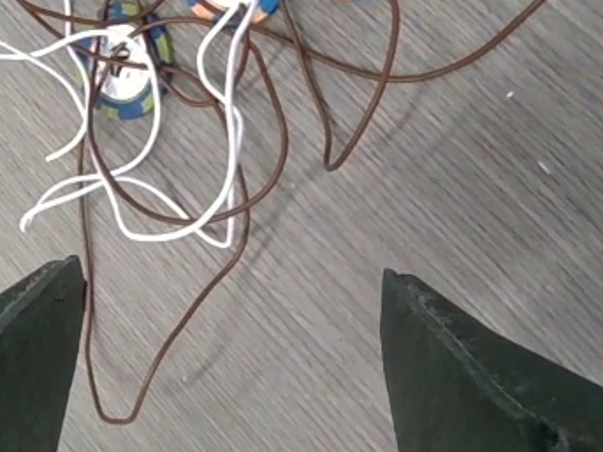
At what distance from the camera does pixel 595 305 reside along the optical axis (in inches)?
8.35

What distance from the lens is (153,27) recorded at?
246 mm

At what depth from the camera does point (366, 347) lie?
24.1cm

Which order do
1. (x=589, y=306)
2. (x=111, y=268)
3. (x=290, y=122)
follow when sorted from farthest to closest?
(x=111, y=268), (x=290, y=122), (x=589, y=306)

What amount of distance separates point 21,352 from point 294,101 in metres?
0.15

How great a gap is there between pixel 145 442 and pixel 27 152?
0.389 ft

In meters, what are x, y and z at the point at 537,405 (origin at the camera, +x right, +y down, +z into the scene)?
(0.025, 0.019, 0.084)

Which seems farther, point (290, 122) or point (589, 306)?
point (290, 122)

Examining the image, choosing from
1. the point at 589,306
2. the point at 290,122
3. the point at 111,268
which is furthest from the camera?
the point at 111,268

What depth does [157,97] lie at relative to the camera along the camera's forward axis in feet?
0.82

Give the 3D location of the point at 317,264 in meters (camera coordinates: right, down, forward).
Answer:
(0.004, 0.012, 0.243)

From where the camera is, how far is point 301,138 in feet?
0.78

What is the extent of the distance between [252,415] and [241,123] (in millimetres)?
100

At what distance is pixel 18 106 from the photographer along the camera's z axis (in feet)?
0.93

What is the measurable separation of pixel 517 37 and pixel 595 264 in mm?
64

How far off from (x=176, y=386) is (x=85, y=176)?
0.08 metres

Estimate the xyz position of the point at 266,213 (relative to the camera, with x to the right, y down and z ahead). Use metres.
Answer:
(-0.012, -0.004, 0.247)

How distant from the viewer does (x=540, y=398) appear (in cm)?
8.7

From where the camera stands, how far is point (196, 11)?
0.796ft

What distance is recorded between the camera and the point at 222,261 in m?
0.26

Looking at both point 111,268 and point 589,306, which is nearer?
point 589,306
